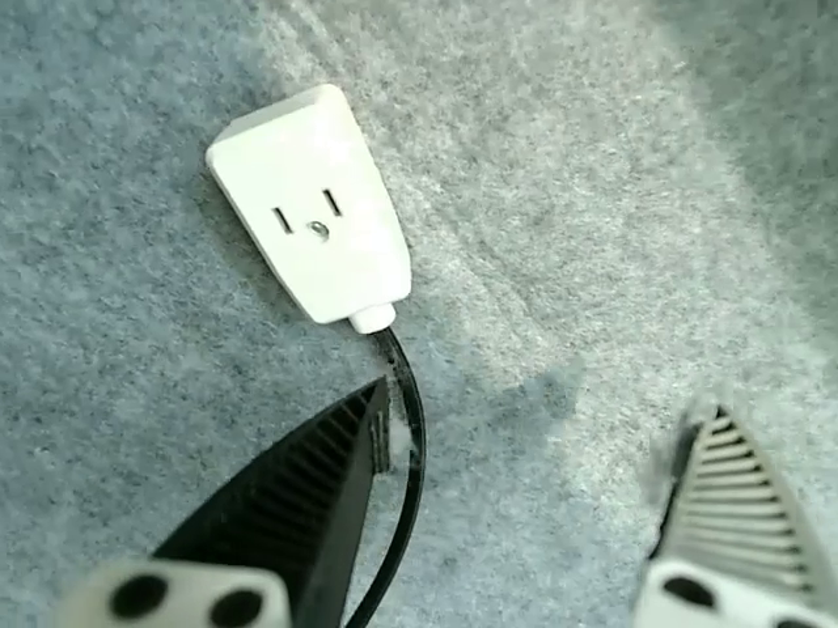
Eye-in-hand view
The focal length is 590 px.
Query: Tell me how wide the white outlet socket is. [centimeters] Digits only.
Result: 3.2
Query: Need depth of the white outlet socket from the camera. [centimeters] Digits only.
Result: 13.0
Query: How long do you think the white outlet socket is in centimeters? Digits only.
Result: 5.8
